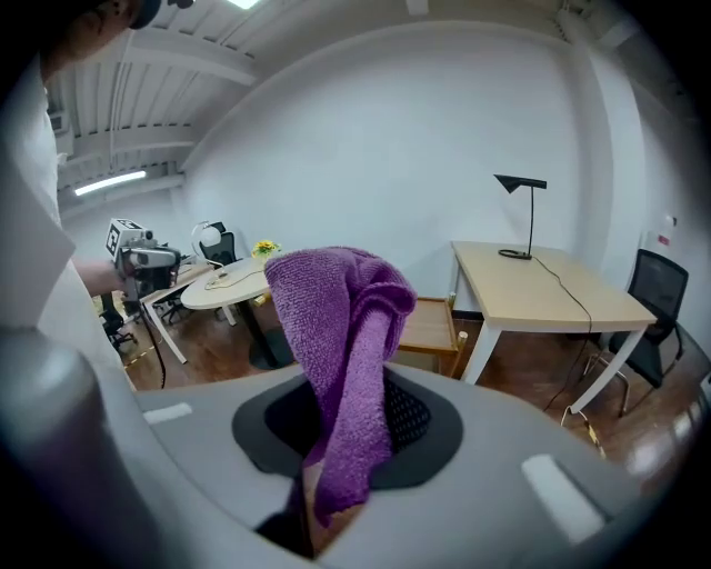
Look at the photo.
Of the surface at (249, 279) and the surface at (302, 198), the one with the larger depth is the surface at (302, 198).
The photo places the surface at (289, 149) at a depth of 1.326 m.
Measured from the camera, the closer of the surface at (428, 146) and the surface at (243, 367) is the surface at (428, 146).
